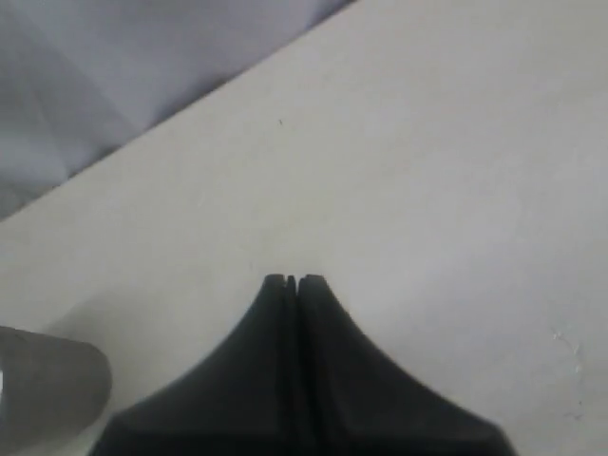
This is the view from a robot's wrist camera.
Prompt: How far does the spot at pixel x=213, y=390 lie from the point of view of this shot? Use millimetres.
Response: 65

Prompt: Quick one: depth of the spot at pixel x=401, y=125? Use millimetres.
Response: 379

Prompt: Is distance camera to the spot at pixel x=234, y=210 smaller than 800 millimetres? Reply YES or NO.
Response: YES

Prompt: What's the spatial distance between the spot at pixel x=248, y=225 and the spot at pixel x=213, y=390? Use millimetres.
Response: 317

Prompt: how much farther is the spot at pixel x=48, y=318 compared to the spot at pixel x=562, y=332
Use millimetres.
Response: 77

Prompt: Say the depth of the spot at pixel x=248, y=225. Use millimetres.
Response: 380

